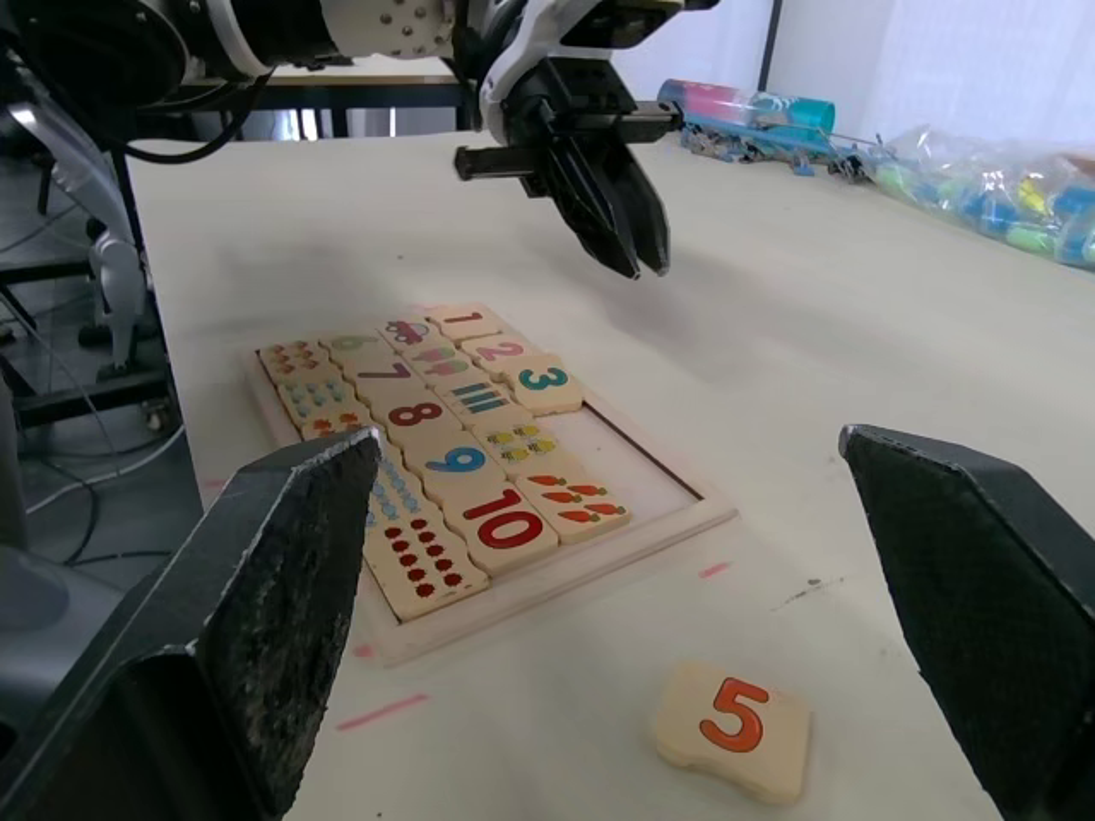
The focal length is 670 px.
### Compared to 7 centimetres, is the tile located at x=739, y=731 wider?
no

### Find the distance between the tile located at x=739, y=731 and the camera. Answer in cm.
I'd estimate 16.0 centimetres.

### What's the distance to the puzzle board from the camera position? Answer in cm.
The depth is 23.1 centimetres.

